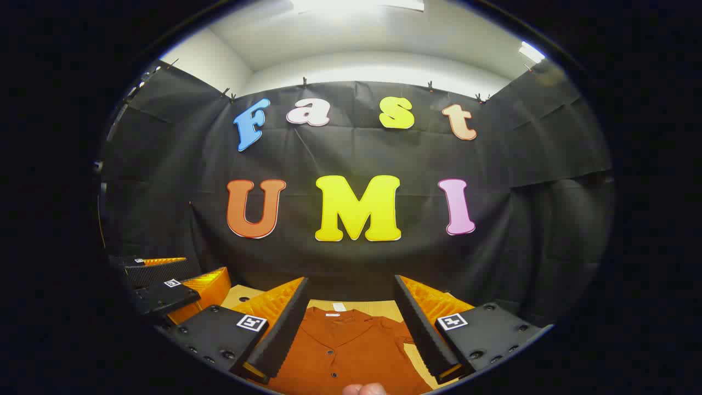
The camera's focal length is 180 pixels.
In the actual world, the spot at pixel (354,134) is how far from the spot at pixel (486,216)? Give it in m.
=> 0.835
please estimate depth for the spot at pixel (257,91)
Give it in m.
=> 0.794
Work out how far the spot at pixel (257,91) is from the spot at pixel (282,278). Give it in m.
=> 1.241
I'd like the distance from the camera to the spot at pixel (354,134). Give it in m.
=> 0.800
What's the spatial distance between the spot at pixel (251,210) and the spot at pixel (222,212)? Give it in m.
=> 0.183
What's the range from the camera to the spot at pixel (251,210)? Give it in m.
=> 0.721
